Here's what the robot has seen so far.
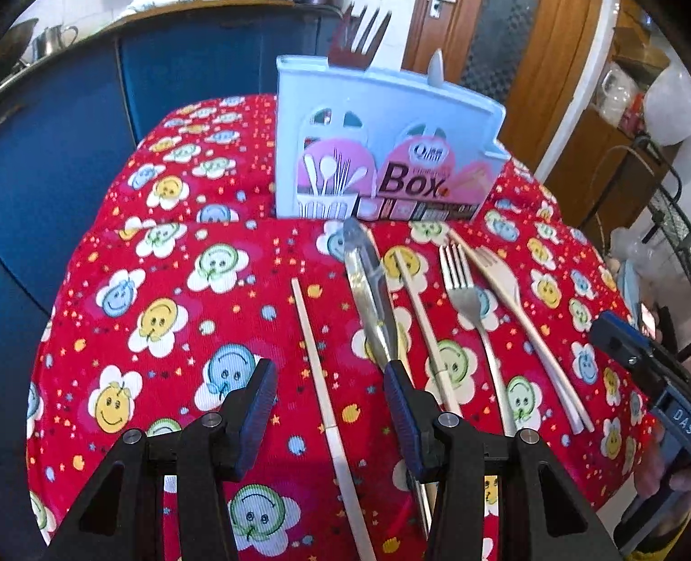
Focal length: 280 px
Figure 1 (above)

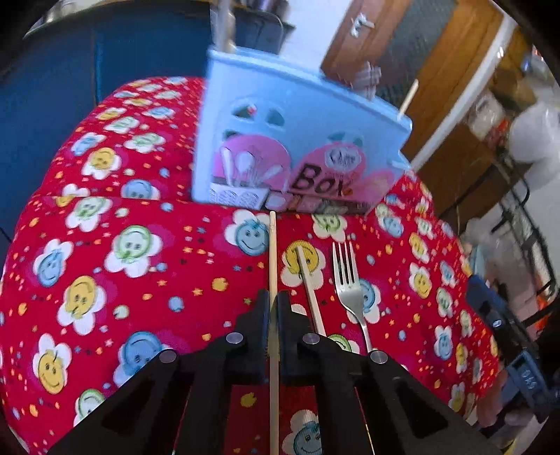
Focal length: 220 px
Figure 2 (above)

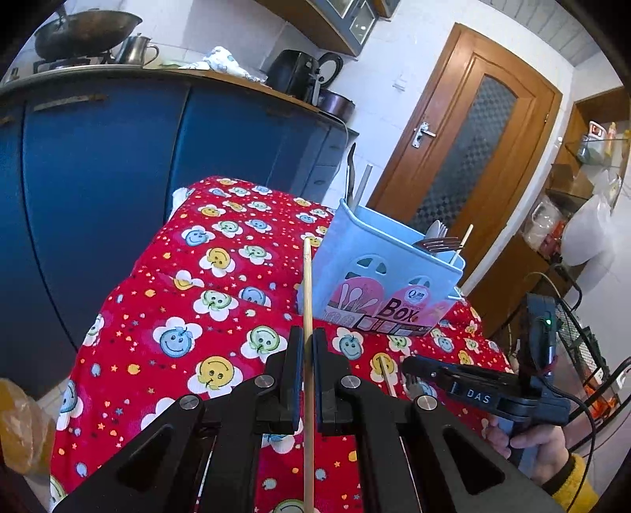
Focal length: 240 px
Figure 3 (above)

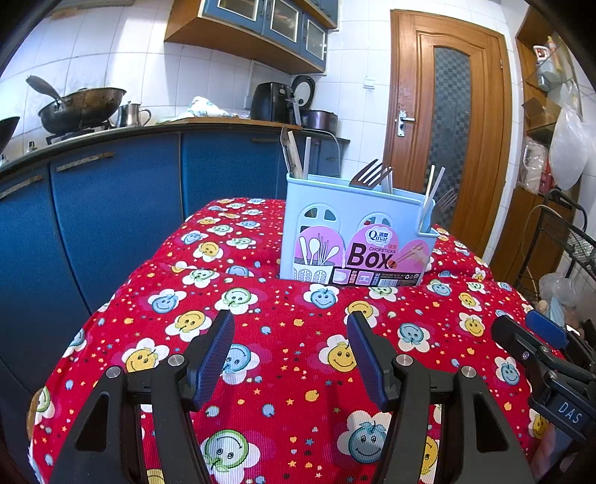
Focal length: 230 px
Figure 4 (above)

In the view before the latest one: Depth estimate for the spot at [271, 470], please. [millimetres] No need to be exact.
116
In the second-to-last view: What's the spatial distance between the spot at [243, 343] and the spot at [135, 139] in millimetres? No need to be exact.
479
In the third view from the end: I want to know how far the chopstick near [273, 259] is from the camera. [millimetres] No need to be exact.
147
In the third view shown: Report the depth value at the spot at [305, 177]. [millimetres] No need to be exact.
1219
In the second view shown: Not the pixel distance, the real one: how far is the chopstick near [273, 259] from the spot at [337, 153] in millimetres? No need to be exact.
86
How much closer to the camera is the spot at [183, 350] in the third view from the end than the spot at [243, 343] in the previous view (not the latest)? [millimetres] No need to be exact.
87
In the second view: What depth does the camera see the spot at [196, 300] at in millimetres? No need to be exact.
121
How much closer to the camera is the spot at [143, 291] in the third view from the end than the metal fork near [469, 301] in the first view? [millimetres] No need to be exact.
66
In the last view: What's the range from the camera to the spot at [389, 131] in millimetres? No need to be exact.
1244
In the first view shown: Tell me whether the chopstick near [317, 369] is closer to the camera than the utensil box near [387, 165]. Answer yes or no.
Yes.
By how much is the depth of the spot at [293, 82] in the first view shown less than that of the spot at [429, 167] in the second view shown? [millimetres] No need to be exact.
953
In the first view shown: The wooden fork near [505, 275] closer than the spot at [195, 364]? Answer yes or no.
No.
